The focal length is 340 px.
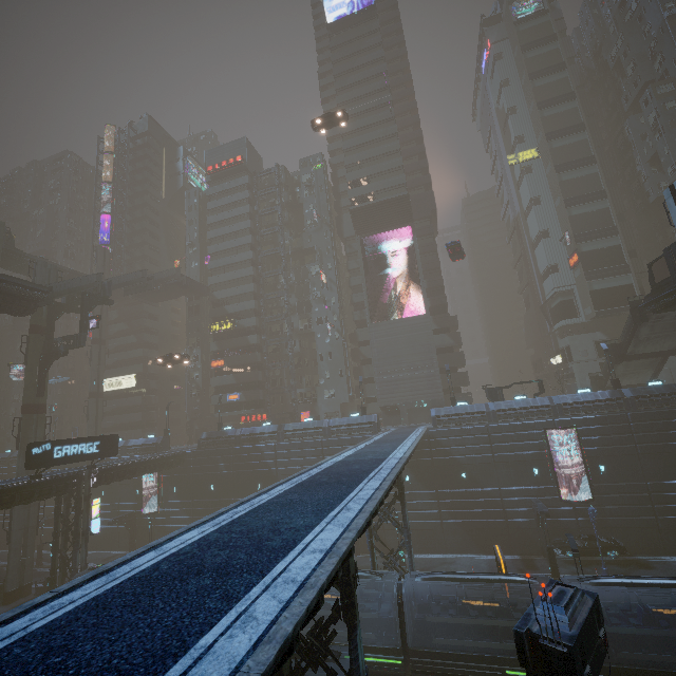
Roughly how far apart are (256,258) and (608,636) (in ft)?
193

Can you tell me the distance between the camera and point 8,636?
477cm

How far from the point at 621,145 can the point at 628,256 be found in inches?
934

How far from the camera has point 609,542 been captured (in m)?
28.4

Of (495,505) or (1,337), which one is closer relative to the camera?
(495,505)

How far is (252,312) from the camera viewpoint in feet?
186

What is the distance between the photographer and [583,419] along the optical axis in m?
32.0

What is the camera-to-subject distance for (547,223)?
54500 millimetres

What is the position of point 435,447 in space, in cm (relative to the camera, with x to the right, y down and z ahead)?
(1024, 1146, 3544)

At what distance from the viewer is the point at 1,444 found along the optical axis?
7525 cm

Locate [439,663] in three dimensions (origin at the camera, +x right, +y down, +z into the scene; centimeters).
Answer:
(523, 1672, 1734)

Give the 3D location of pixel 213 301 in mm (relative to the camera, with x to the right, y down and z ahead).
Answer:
(-21836, -6411, 59469)

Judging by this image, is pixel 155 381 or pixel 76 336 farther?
pixel 155 381

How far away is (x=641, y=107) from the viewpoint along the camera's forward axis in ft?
172

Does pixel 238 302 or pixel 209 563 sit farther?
pixel 238 302

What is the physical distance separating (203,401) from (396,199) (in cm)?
4580

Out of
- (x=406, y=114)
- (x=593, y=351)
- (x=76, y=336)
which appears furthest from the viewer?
(x=406, y=114)

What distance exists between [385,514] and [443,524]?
1456cm

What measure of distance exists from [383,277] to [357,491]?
6432 centimetres

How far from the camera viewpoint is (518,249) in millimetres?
68062

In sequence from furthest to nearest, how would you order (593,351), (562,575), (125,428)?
(125,428), (593,351), (562,575)

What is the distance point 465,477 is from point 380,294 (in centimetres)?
4445

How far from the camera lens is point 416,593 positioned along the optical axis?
21.8 meters
